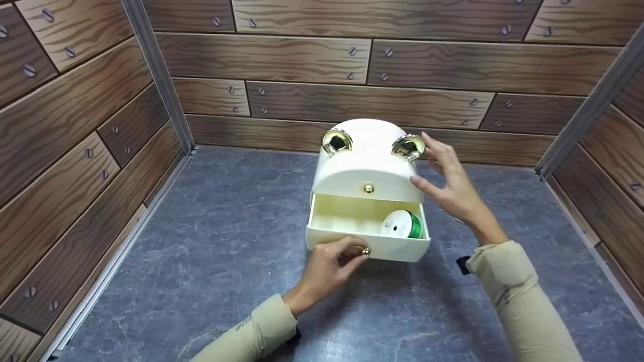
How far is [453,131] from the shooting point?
0.845m

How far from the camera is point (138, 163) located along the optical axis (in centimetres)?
76.0

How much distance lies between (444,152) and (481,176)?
46.9cm

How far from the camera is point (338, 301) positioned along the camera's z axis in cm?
56.8

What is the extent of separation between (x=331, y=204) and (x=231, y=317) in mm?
314

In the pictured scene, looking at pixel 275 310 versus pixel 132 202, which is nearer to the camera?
pixel 275 310

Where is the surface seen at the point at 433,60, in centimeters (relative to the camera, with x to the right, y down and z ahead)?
(31.4, -29.7, 70.6)

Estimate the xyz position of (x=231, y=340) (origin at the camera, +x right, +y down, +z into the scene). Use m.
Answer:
(-0.124, 0.255, 0.421)

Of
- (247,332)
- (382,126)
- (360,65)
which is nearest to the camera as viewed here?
(247,332)

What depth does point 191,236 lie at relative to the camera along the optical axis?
68.8 centimetres

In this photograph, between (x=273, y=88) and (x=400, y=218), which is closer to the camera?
(x=400, y=218)

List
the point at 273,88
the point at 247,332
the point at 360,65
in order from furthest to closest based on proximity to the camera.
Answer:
the point at 273,88 → the point at 360,65 → the point at 247,332

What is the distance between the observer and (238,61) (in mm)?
769

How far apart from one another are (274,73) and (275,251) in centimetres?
49.1

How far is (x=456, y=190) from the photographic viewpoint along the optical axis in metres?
0.449

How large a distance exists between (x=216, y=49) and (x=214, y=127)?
26.9cm

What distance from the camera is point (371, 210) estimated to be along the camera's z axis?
622 millimetres

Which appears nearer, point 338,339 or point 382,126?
point 338,339

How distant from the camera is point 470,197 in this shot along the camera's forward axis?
17.43 inches

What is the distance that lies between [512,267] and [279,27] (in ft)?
2.283

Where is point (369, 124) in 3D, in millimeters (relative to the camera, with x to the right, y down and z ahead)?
(130, -115, 617)

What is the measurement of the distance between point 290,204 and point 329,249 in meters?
0.305

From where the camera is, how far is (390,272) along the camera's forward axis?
2.029 feet
